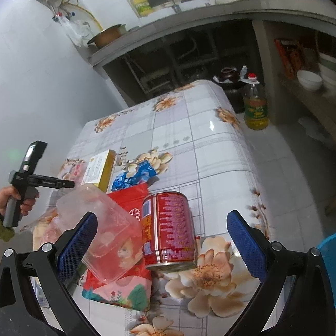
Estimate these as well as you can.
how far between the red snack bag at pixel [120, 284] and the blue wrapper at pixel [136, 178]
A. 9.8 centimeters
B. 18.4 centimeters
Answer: B
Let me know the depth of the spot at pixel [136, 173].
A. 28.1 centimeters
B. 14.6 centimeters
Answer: A
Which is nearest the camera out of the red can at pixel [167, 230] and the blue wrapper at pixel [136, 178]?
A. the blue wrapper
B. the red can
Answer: B
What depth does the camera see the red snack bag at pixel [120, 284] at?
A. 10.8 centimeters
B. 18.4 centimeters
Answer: B
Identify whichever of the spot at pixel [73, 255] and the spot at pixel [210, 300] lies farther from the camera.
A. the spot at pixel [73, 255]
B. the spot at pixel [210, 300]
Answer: B
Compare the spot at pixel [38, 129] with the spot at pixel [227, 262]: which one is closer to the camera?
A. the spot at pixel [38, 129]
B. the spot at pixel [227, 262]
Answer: B
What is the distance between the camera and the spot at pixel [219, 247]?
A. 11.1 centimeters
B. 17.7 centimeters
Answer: B
